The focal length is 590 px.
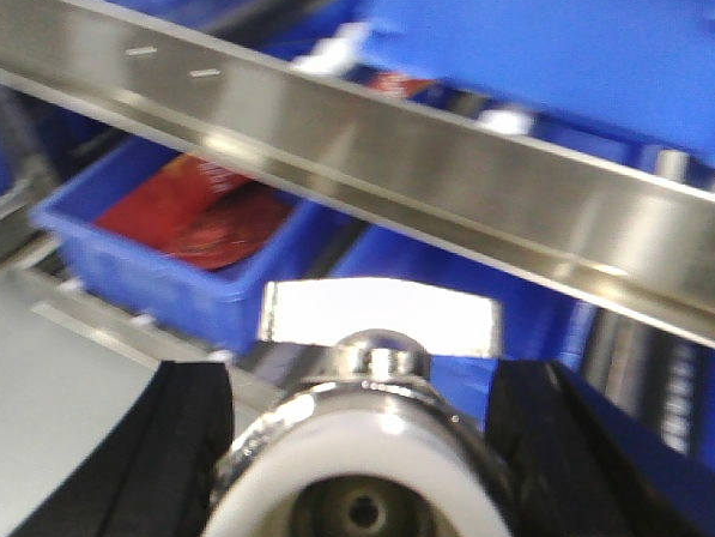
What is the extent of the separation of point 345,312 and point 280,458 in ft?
0.21

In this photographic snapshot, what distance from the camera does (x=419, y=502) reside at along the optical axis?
0.335 feet

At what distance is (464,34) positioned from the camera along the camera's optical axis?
1.344ft

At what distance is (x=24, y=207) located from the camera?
47.14 inches

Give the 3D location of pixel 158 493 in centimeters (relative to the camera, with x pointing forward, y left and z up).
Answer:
(7.8, 2.6, -2.9)

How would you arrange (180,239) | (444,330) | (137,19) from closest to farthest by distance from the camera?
1. (444,330)
2. (137,19)
3. (180,239)

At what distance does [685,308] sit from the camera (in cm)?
37.3

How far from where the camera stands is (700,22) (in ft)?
1.07

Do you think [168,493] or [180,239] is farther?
[180,239]

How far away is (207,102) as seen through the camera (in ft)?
1.51

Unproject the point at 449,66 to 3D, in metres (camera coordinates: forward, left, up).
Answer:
(0.434, -0.069, 0.151)

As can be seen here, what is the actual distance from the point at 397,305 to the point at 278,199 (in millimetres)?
881

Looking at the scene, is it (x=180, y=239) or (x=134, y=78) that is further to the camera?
(x=180, y=239)

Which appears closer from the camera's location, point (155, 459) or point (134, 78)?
point (155, 459)

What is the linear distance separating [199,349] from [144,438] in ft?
3.01

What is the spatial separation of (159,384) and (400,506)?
46mm

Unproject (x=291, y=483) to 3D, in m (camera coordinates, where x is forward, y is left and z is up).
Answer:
(0.087, 0.009, -0.031)

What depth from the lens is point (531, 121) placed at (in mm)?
428

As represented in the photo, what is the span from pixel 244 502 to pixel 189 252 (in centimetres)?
91.1

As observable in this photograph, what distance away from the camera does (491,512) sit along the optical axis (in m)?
0.08

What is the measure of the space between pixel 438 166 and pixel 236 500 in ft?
1.07

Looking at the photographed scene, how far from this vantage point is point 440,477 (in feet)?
0.28

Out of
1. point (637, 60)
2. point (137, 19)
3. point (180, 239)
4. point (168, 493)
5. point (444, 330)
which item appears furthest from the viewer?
point (180, 239)
